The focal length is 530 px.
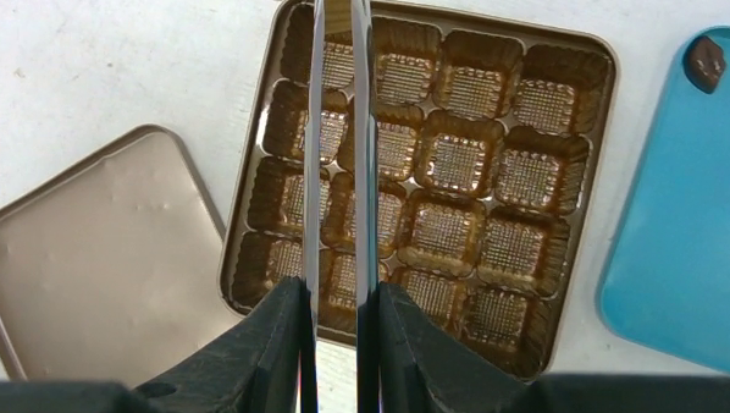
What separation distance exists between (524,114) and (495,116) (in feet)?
0.055

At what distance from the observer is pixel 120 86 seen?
1.190ft

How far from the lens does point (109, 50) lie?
1.197ft

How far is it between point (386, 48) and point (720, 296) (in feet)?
0.788

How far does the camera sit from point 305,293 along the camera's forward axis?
0.135 m

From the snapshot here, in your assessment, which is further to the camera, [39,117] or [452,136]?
[39,117]

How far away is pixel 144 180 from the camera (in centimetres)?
35.5

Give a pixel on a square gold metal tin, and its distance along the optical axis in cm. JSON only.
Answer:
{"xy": [457, 157], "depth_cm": 32.6}

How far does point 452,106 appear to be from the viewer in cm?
32.4

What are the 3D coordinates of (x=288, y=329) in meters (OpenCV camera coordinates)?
(-0.016, 0.026, 0.110)

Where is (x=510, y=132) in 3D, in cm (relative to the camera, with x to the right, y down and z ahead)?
(8.6, -4.3, 31.7)

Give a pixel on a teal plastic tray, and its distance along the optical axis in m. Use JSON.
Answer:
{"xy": [725, 213], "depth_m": 0.308}

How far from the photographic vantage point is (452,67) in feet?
1.041

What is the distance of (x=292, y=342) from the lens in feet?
0.383

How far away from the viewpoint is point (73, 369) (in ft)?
1.167

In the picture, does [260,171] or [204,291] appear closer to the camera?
[260,171]

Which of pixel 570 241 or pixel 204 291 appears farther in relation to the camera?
pixel 204 291

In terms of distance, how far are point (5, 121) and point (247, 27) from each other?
0.628 ft

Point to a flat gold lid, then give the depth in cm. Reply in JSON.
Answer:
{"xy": [98, 260], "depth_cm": 35.7}

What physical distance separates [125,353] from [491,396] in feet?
1.122
